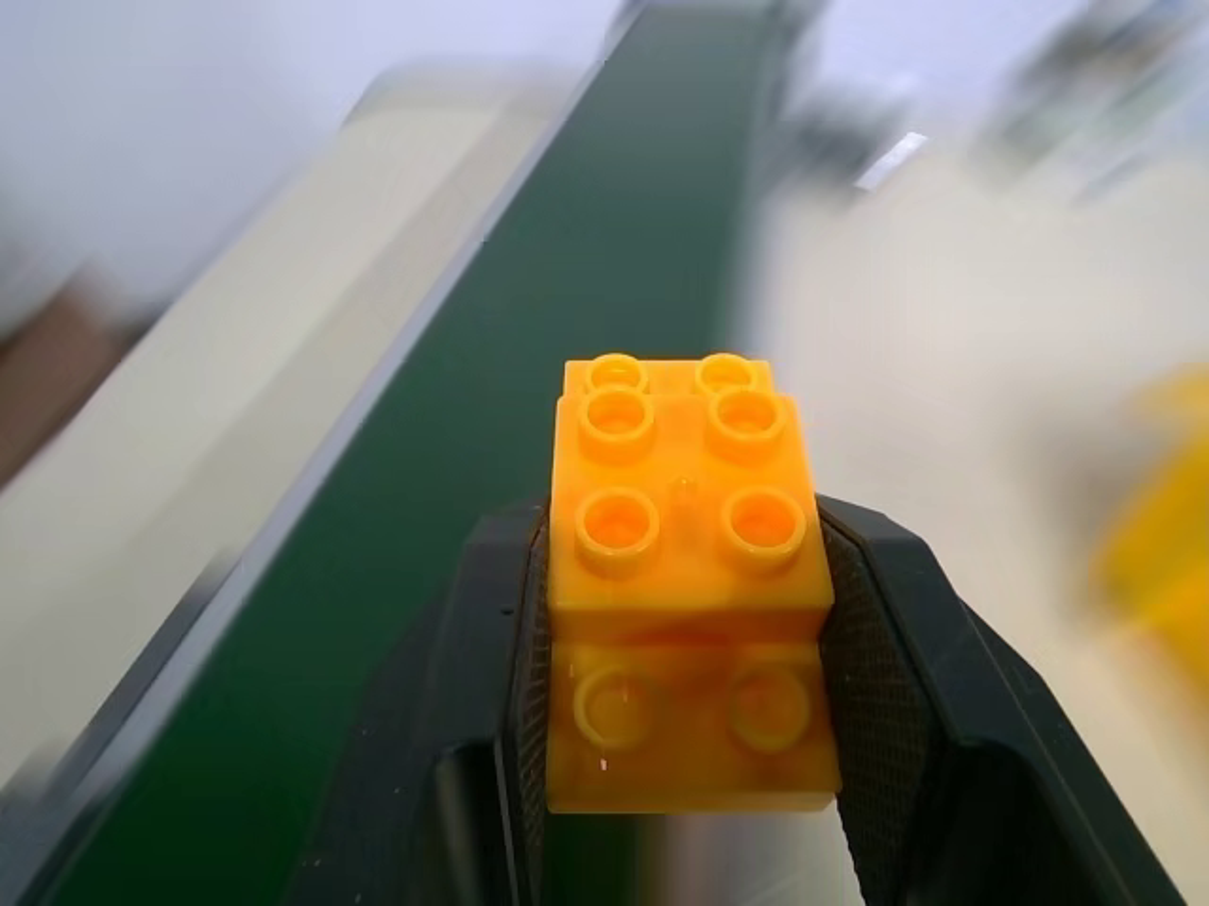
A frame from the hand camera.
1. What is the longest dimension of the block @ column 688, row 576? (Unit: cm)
5.9cm
